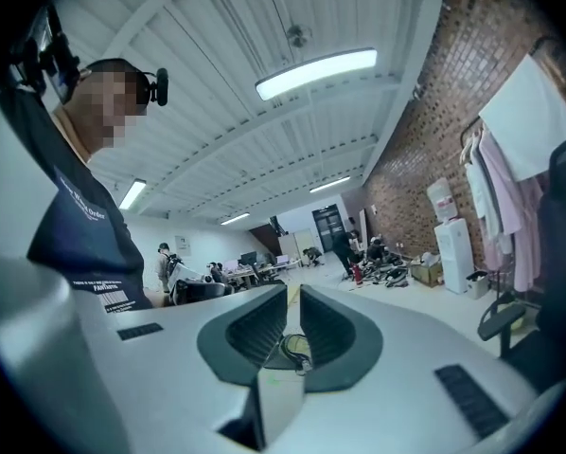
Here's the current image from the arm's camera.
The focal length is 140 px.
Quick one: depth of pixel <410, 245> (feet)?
7.9 feet
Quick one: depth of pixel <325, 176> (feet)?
13.3 feet
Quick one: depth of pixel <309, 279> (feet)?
13.8 feet
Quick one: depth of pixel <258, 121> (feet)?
5.3 feet
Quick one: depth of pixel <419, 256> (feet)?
6.0 feet
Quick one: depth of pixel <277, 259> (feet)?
12.8 feet
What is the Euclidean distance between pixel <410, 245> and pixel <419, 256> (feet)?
2.2 feet
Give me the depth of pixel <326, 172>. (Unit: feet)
12.3 feet
